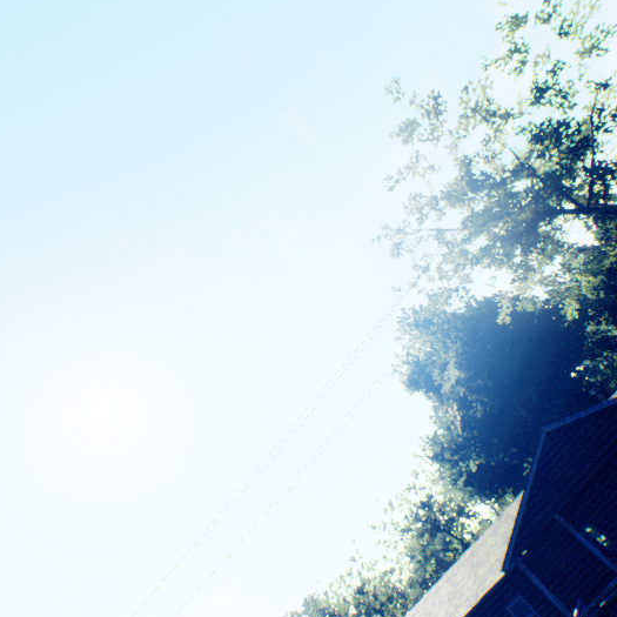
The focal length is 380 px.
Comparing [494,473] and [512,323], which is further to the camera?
[512,323]

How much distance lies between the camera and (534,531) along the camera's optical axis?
1636 cm

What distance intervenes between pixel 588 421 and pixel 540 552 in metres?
8.18

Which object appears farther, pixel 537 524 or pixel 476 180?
pixel 476 180

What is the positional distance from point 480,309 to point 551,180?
31210 millimetres

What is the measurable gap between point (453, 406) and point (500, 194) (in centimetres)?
2549

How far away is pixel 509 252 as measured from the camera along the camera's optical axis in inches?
853

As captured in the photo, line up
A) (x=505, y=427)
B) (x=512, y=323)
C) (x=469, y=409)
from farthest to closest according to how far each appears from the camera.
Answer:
1. (x=512, y=323)
2. (x=469, y=409)
3. (x=505, y=427)

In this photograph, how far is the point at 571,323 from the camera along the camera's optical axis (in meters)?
48.8

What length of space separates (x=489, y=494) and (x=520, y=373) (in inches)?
514

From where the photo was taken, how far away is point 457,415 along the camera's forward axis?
37.6 m

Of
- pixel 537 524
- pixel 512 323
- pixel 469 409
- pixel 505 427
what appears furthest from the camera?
pixel 512 323

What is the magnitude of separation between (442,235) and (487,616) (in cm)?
1987

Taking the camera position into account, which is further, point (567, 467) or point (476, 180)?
point (476, 180)

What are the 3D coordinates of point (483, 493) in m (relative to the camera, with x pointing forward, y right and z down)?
(40.39, 18.24, 19.13)

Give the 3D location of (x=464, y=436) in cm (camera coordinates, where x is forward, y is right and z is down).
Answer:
(3896, 1578, 1285)

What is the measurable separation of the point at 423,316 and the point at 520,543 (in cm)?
2791

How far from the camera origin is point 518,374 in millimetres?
42243

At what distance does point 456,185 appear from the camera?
1875 cm

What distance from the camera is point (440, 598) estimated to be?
2341cm

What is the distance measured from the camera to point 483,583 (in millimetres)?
20189

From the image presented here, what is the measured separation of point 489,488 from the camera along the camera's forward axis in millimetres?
41160

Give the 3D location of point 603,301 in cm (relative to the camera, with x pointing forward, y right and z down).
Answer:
(5681, 4274, -111)
